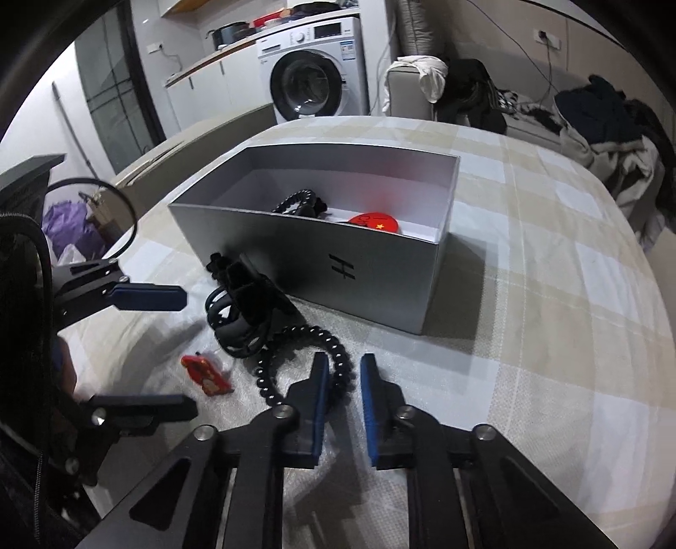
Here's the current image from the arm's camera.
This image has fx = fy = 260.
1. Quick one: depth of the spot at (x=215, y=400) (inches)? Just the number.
4.9
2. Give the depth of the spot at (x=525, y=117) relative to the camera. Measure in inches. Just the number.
29.6
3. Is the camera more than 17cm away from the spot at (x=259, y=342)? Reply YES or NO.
NO
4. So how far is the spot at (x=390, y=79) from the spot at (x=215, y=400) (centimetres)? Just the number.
115.3
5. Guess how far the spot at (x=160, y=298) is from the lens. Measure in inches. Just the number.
5.4
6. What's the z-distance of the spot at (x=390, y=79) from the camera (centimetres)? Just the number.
77.2
